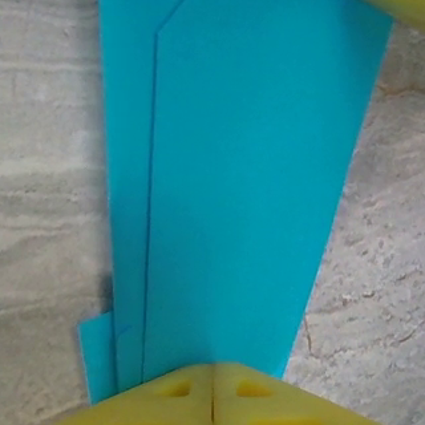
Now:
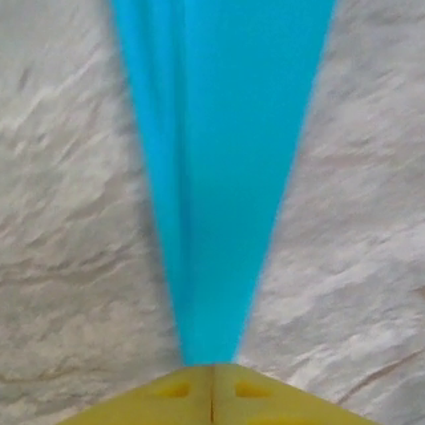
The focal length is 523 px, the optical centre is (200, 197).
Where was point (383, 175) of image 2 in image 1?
out of view
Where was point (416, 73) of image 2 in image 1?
[364, 344]
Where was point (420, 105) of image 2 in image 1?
[367, 371]
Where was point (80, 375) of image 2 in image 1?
out of view
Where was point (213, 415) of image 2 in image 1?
on the gripper
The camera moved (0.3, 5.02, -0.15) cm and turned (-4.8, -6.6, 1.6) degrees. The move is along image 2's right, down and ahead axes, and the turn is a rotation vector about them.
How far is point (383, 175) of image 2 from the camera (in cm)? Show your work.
Same point in image 1: out of view, so can't triangulate
Estimated depth ~ 12.0 cm
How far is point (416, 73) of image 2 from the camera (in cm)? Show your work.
Same point in image 1: (364, 344)
Lens distortion: small
Corrected for the turn = (364, 344) rotated by (4.8, 6.6, -1.6) degrees = (433, 298)
Disparity in y = 298 - 73 = 225 px
Pixels from centre = 298 - 197 = 101 px
Depth = (focal length * move down - pixels from centre * move ahead) / disparity = (523 * 5.02 - 101 * (-0.15)) / 225 = (2625.46 - (-15.15)) / 225 = 2640.61 / 225 = 11.7 cm
